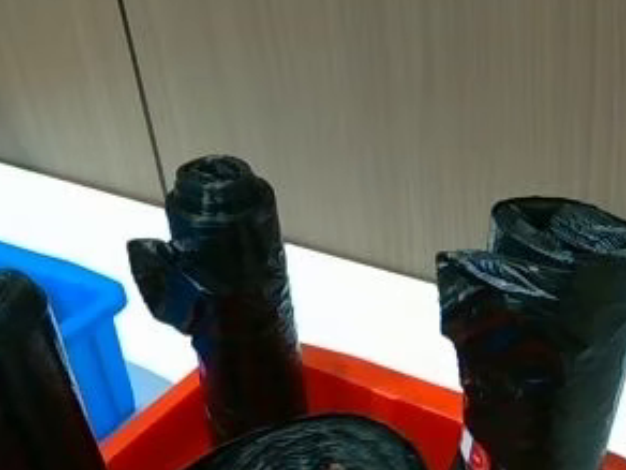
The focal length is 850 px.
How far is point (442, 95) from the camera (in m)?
0.455
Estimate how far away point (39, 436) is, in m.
0.227
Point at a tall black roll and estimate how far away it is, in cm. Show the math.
Position in the image: (215, 282)
Opposite edges: (151, 310), (289, 285)
Size in the image = sqrt((289 - 151)^2 + (310 - 285)^2) = 140 px
Actual size ≈ 5.0 cm
Depth = focal length * actual size / size in the image = 850 * 5.0 / 140 = 30.4 cm
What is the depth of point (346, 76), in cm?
48.9
